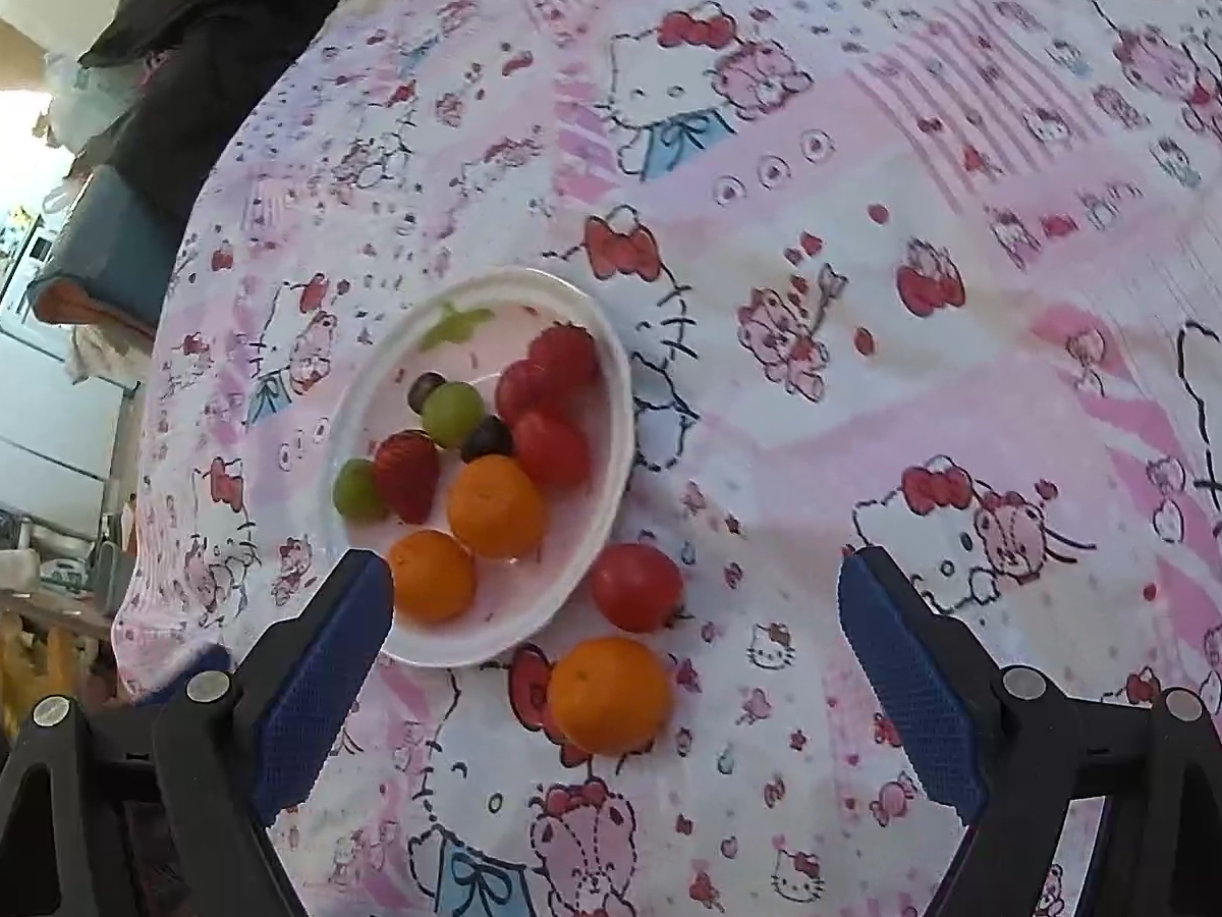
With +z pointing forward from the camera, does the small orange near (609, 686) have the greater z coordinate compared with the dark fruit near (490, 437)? No.
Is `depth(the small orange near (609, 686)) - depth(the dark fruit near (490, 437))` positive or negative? Negative.
